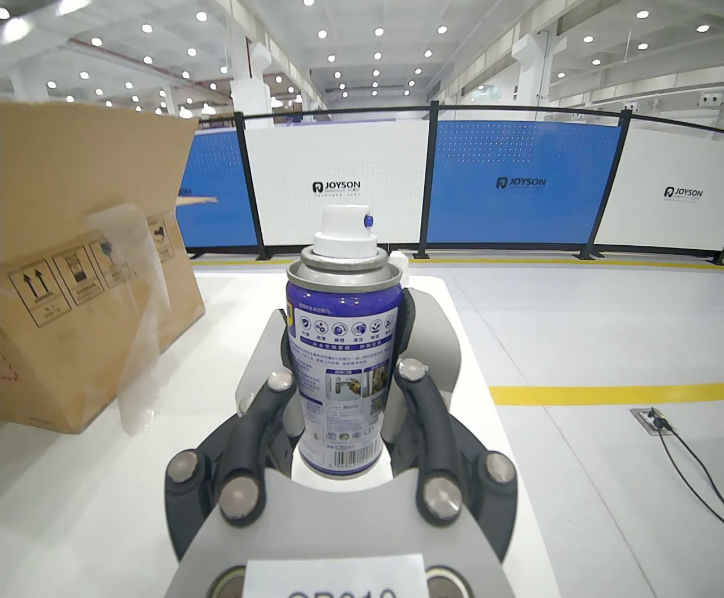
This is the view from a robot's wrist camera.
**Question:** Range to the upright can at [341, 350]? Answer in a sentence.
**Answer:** Relative to the camera, the upright can at [341, 350] sits at a depth of 10.3 cm.

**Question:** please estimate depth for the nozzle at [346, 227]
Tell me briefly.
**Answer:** The depth at the nozzle at [346, 227] is 10.3 cm.

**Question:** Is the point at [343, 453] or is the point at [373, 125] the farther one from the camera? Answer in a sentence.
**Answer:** Comparing the point at [343, 453] with the point at [373, 125], the object at greater depth is the point at [373, 125].

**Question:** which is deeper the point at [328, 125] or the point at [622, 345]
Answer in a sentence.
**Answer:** From the camera's viewpoint, the farther of the point at [328, 125] and the point at [622, 345] is the point at [328, 125].

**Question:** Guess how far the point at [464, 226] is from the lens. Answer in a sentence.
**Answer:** In camera coordinates, the point at [464, 226] has a depth of 235.7 cm.

